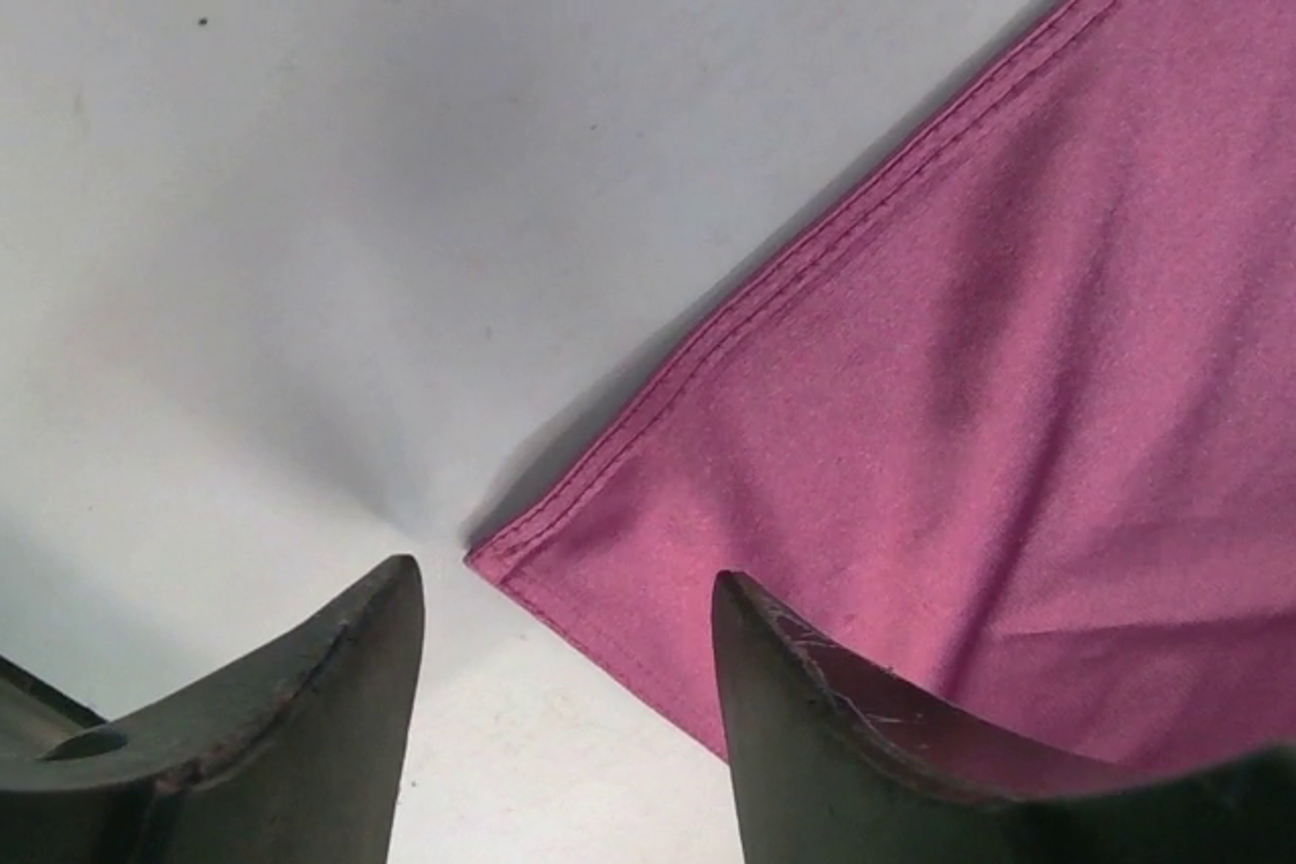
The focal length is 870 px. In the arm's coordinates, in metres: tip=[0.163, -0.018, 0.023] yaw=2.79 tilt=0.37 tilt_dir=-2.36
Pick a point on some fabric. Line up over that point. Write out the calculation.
Fabric: pixel (1035, 426)
Spot straight below the gripper: (547, 541)
Error right in the picture ≈ 0.095 m
Error up in the picture ≈ 0.016 m
Picture right, in the arm's axes = (cos(yaw), sin(yaw)) = (cos(2.79), sin(2.79)) = (-0.939, 0.344)
Picture up, in the arm's axes = (-sin(yaw), cos(yaw)) = (-0.344, -0.939)
Move = error right * picture right + error up * picture up = 0.095 * (-0.939, 0.344) + 0.016 * (-0.344, -0.939) = (-0.095, 0.018) m
Target = tip + move = (0.163, -0.018) + (-0.095, 0.018) = (0.068, 0.000) m
Length of the move = sqrt((-0.095)^2 + 0.018^2) = 0.097 m
Already lined up (within 0.02 m)? 0.097 >= 0.02, so no
